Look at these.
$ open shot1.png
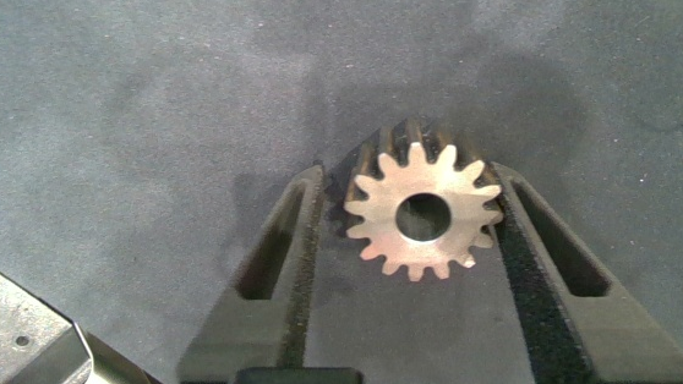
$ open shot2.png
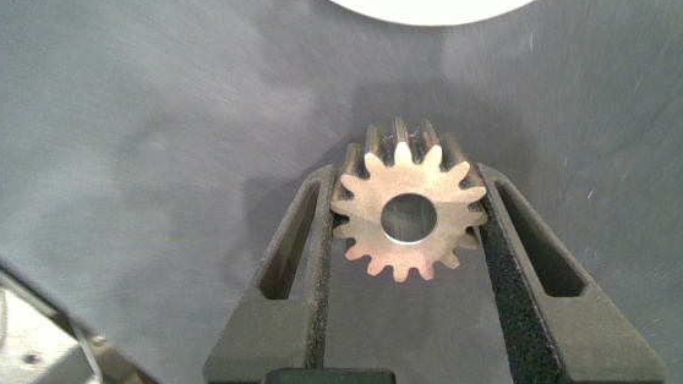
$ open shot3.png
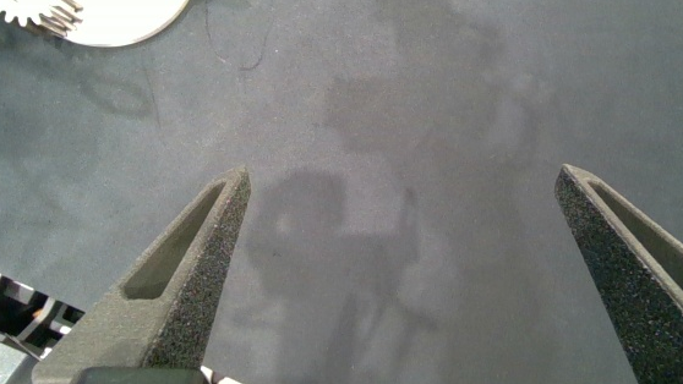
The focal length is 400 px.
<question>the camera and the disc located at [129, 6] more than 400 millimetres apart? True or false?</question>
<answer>false</answer>
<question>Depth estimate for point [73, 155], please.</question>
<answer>297 millimetres</answer>
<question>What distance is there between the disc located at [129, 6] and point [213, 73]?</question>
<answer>70 millimetres</answer>
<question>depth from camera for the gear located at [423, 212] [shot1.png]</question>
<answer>118 millimetres</answer>
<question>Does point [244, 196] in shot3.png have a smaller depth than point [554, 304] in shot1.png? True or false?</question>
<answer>false</answer>
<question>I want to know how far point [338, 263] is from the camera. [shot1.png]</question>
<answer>143 millimetres</answer>
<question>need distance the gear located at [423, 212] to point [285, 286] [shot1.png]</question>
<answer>54 millimetres</answer>
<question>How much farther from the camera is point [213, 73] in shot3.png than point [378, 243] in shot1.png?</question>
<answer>185 millimetres</answer>
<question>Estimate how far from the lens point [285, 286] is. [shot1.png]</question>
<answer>78 millimetres</answer>
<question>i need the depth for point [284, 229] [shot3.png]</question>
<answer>309 millimetres</answer>
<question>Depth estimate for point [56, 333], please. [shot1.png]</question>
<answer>258 millimetres</answer>
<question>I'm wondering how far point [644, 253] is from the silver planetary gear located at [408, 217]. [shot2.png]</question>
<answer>104 millimetres</answer>
